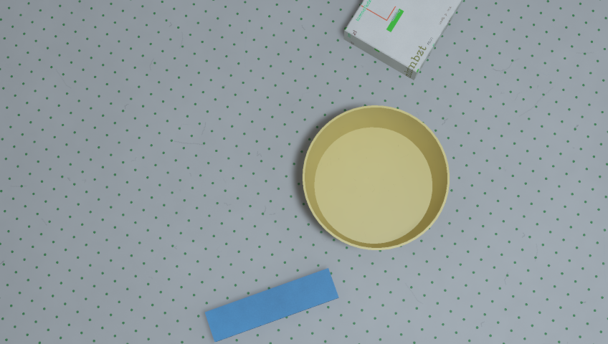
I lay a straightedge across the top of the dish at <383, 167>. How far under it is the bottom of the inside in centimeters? 3.9 cm
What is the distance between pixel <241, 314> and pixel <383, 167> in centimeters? 16.2 cm
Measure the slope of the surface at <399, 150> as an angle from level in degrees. 0 degrees
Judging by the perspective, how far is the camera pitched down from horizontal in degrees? 80 degrees
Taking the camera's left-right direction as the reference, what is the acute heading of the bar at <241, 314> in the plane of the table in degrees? 20 degrees
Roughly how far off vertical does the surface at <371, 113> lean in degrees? 9 degrees
